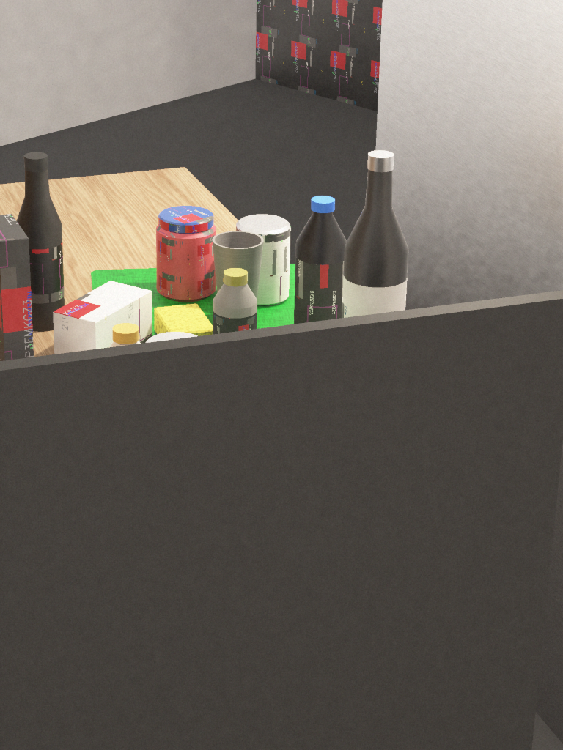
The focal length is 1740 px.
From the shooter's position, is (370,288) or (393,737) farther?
(370,288)

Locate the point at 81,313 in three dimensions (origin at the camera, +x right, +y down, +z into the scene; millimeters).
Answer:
(-248, -76, 2152)

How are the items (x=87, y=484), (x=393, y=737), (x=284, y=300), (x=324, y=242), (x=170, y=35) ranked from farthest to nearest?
(x=170, y=35) > (x=284, y=300) > (x=324, y=242) > (x=393, y=737) > (x=87, y=484)

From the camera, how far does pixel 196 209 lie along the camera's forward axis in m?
2.381

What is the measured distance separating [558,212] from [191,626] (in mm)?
991

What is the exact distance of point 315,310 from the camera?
223.4cm

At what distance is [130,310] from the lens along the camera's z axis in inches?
86.36

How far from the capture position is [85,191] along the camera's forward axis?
279.3cm

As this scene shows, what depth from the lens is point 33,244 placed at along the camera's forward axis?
2.228 metres

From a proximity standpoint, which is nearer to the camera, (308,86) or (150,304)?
(150,304)

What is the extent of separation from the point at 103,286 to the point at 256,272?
202 mm

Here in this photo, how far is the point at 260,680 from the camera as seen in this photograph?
1.792 m

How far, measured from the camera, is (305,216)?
15.749 feet

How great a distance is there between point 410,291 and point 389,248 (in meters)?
0.956

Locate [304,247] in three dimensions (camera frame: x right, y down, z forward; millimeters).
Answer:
(29, -162, 2207)

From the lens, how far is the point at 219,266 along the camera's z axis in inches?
89.60

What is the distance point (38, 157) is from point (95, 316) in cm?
22.7
